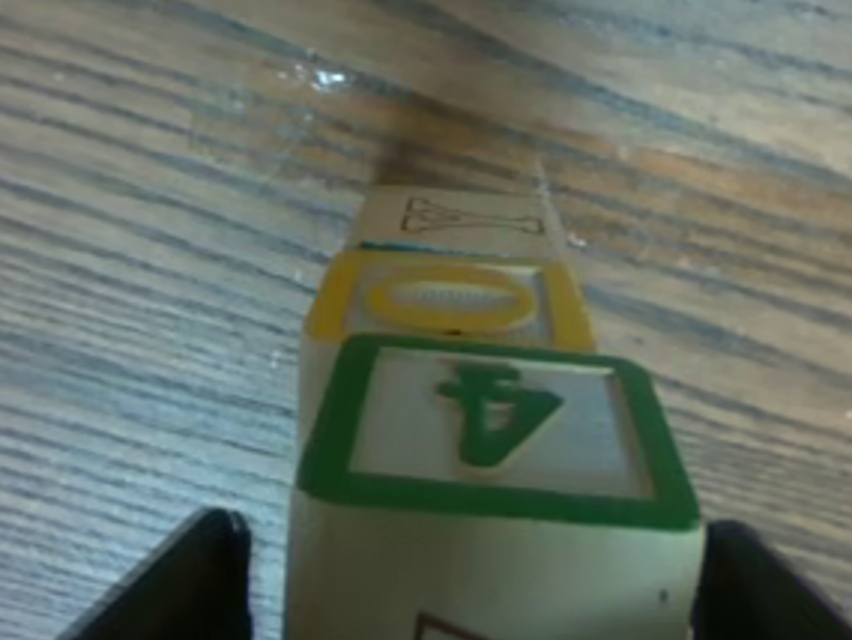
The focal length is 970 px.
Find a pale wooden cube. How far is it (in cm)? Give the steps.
Pixel: (491, 509)
Endpoints: (292, 541), (701, 562)
Size in the image = √((701 − 292)² + (562 − 541)²) = 410 px
Real size ≈ 3.1 cm
Distance = focal length × real size / size in the image = 970 × 3.1 / 410 = 7.3 cm
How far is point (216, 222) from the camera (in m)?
0.154
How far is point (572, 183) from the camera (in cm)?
15.3
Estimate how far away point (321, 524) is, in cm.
7.0
